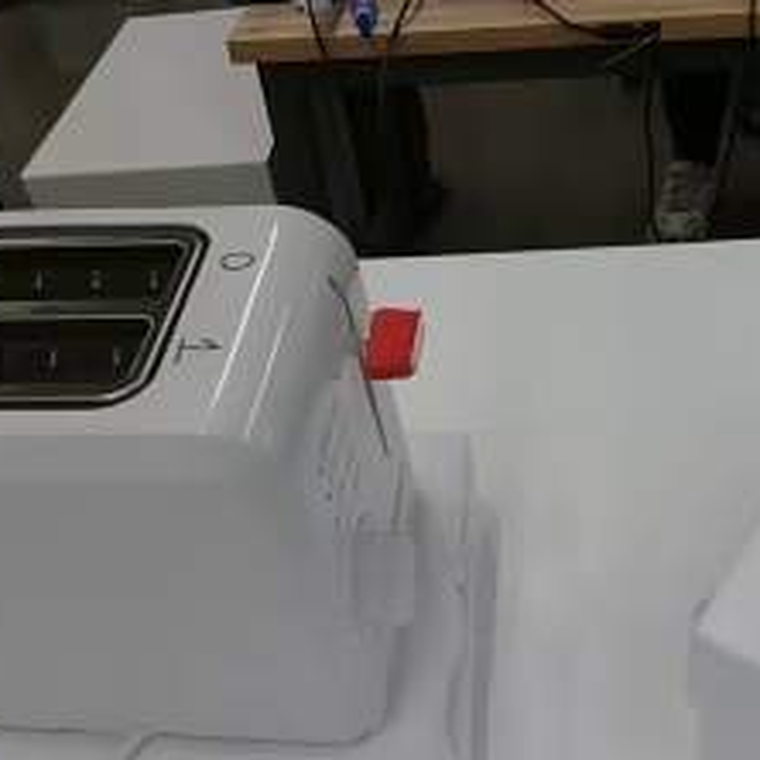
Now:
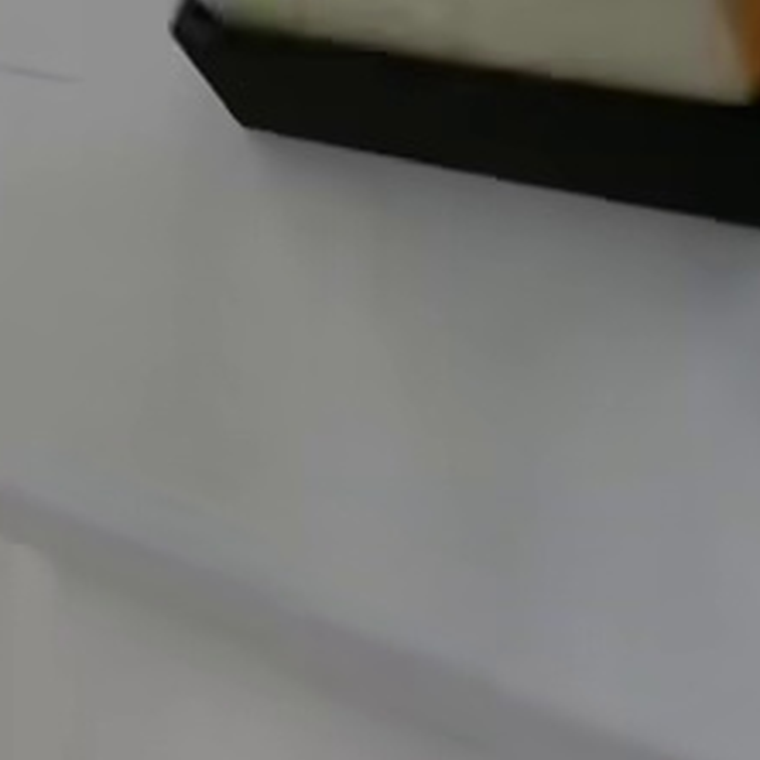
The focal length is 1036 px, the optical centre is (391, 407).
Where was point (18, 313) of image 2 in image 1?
out of view
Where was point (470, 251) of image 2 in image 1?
out of view
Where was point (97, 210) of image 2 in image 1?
out of view
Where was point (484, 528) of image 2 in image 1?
out of view
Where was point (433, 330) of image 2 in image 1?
out of view
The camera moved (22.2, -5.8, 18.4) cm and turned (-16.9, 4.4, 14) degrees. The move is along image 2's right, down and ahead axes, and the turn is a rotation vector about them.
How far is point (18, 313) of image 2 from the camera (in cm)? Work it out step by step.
In image 1: out of view, so can't triangulate
Estimated depth: about 21.6 cm
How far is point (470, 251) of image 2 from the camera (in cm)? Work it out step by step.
In image 1: out of view, so can't triangulate
Estimated depth: about 19.8 cm
